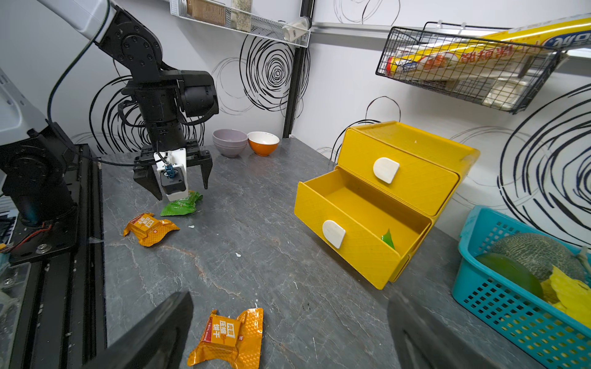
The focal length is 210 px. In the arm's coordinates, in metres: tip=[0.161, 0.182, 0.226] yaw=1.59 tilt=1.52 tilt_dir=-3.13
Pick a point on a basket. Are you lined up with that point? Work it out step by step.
Basket: at (505, 309)
Going straight down, the gripper lands: below the image
Error right in the image ≈ 0.364 m
Error up in the image ≈ 0.133 m
Image right, in the arm's axes = (cos(yaw), sin(yaw)) = (cos(1.59), sin(1.59)) = (-0.019, 1.000)
Image up, in the arm's axes = (-sin(yaw), cos(yaw)) = (-1.000, -0.019)
Move = error right × image right + error up × image up = 0.364 × (-0.019, 1.000) + 0.133 × (-1.000, -0.019) = (-0.140, 0.361) m
Target = tip + move = (0.161, 0.182) + (-0.140, 0.361) = (0.021, 0.543) m
Length of the move = √((-0.140)² + 0.361²) = 0.387 m
Lined up (within 0.02 m)? 0.387 ≥ 0.02, so no
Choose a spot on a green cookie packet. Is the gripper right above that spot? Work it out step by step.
Green cookie packet: at (181, 206)
Going straight down, the gripper lands: below the image
Error right in the image ≈ -0.207 m
Error up in the image ≈ 0.304 m
Image right, in the arm's axes = (cos(yaw), sin(yaw)) = (cos(1.59), sin(1.59)) = (-0.019, 1.000)
Image up, in the arm's axes = (-sin(yaw), cos(yaw)) = (-1.000, -0.019)
Move = error right × image right + error up × image up = -0.207 × (-0.019, 1.000) + 0.304 × (-1.000, -0.019) = (-0.300, -0.213) m
Target = tip + move = (0.161, 0.182) + (-0.300, -0.213) = (-0.139, -0.031) m
Length of the move = √((-0.300)² + (-0.213)²) = 0.368 m
Lined up (within 0.02 m)? 0.368 ≥ 0.02, so no
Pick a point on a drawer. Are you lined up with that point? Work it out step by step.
Drawer: at (423, 183)
Going straight down, the gripper lands: below the image
Error right in the image ≈ 0.207 m
Error up in the image ≈ 0.213 m
Image right, in the arm's axes = (cos(yaw), sin(yaw)) = (cos(1.59), sin(1.59)) = (-0.019, 1.000)
Image up, in the arm's axes = (-sin(yaw), cos(yaw)) = (-1.000, -0.019)
Move = error right × image right + error up × image up = 0.207 × (-0.019, 1.000) + 0.213 × (-1.000, -0.019) = (-0.217, 0.203) m
Target = tip + move = (0.161, 0.182) + (-0.217, 0.203) = (-0.056, 0.385) m
Length of the move = √((-0.217)² + 0.203²) = 0.297 m
Lined up (within 0.02 m)? 0.297 ≥ 0.02, so no
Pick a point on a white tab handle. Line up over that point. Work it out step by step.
White tab handle: at (333, 231)
Going straight down, the gripper lands: below the image
Error right in the image ≈ 0.081 m
Error up in the image ≈ 0.181 m
Image right, in the arm's axes = (cos(yaw), sin(yaw)) = (cos(1.59), sin(1.59)) = (-0.019, 1.000)
Image up, in the arm's axes = (-sin(yaw), cos(yaw)) = (-1.000, -0.019)
Move = error right × image right + error up × image up = 0.081 × (-0.019, 1.000) + 0.181 × (-1.000, -0.019) = (-0.183, 0.078) m
Target = tip + move = (0.161, 0.182) + (-0.183, 0.078) = (-0.022, 0.260) m
Length of the move = √((-0.183)² + 0.078²) = 0.199 m
Already lined up (within 0.02 m)? 0.199 ≥ 0.02, so no
